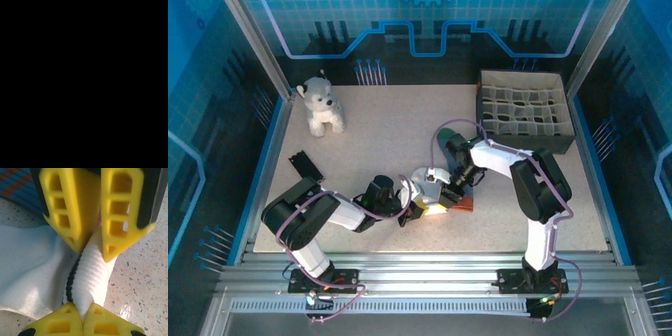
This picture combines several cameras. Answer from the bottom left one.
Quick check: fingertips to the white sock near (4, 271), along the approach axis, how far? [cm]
About 3.4 cm.
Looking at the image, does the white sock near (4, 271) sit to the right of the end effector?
No.
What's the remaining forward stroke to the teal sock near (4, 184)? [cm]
About 11.0 cm.
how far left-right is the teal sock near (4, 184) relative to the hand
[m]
0.086 m left.
